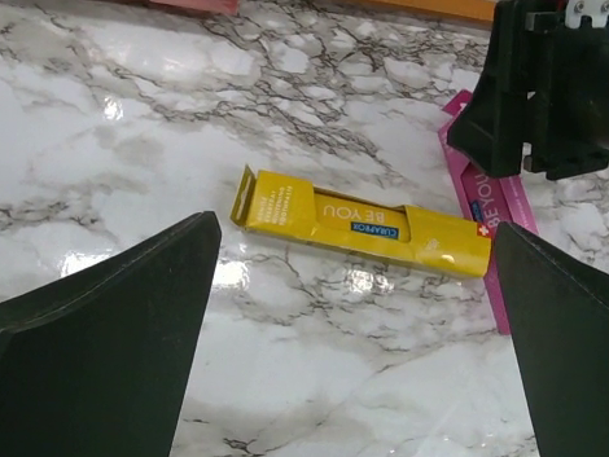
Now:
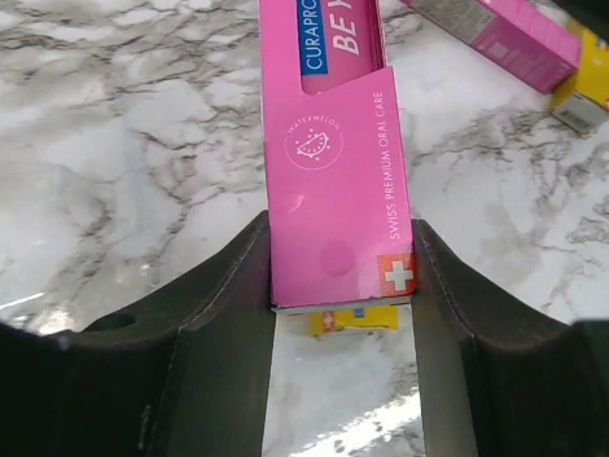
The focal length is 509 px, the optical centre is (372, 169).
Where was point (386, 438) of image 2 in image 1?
out of view
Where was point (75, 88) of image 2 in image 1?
[538, 195]
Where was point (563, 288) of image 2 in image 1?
out of view
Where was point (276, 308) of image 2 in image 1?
on the gripper
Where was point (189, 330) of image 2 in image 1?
on the gripper
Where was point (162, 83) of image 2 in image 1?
[582, 204]
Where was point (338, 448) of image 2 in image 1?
out of view
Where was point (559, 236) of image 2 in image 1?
out of view
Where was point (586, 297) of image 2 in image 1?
out of view
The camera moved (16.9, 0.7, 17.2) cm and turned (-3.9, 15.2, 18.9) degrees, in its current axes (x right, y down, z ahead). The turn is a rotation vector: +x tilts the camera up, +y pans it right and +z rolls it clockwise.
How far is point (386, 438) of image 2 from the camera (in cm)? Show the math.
Same point in image 1: out of view, so can't triangulate
Depth ~ 25.3 cm
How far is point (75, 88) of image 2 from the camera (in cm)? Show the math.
Same point in image 1: (538, 195)
Lens distortion: small
With the camera's turn undone = (538, 195) rotated by (3.9, -15.2, -18.9) degrees = (394, 129)
Shift in x = 394 - 75 = 319 px
Pixels from centre = 394 - 372 = 22 px
Depth = (focal length * move right - pixels from centre * move ahead) / shift = (509 * 16.9 - 22 * 17.2) / 319 = (8602.1 - 378.4) / 319 = 8223.7 / 319 = 25.8 cm
